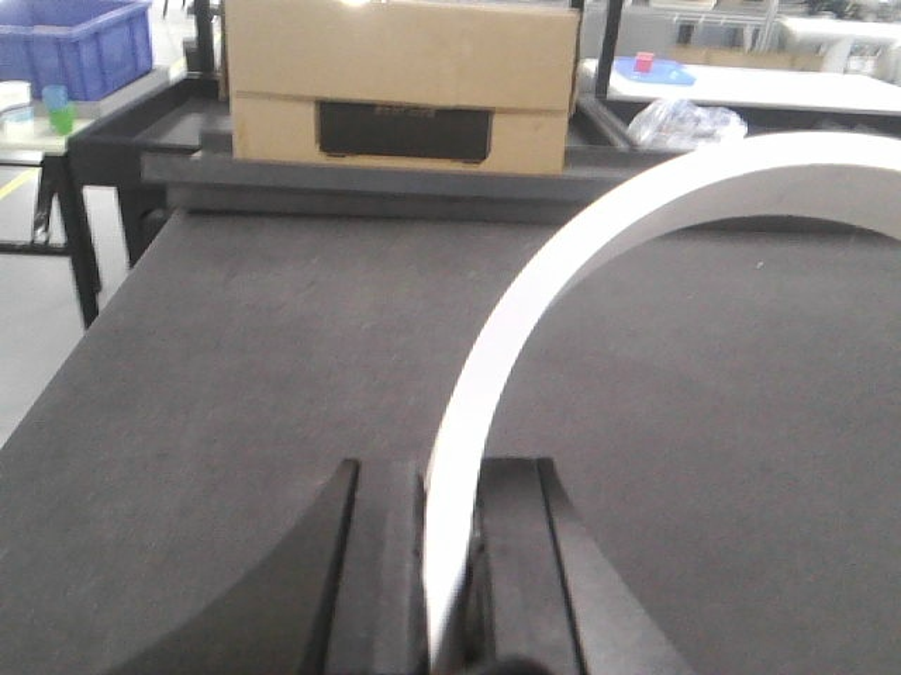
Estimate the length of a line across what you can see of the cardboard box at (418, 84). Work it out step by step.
Physical size ≈ 45.0 cm
Edge pixels: (230, 78), (570, 90)
Size in the image = sqrt((570 - 230)^2 + (90 - 78)^2) = 340 px
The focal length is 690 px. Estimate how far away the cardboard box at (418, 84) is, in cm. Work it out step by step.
Distance from the camera = focal length * physical size / size in the image = 690 * 45.0 / 340 = 91.3 cm
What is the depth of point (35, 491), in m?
0.519
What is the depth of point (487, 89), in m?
0.935
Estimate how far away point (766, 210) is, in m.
0.150
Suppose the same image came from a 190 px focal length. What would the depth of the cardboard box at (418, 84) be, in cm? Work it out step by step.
Distance from the camera = focal length * physical size / size in the image = 190 * 45.0 / 340 = 25.1 cm
